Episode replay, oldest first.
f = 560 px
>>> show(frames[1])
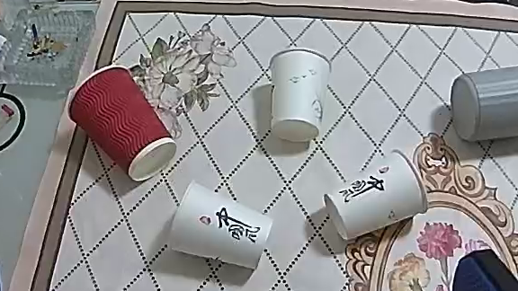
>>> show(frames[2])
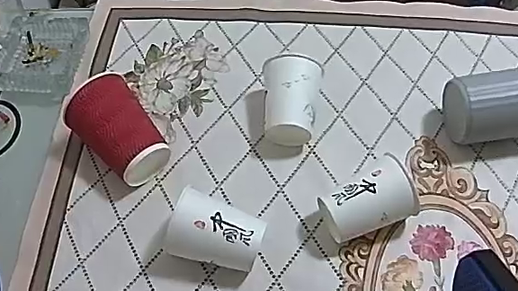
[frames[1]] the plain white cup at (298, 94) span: 105 mm
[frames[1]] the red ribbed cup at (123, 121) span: 124 mm
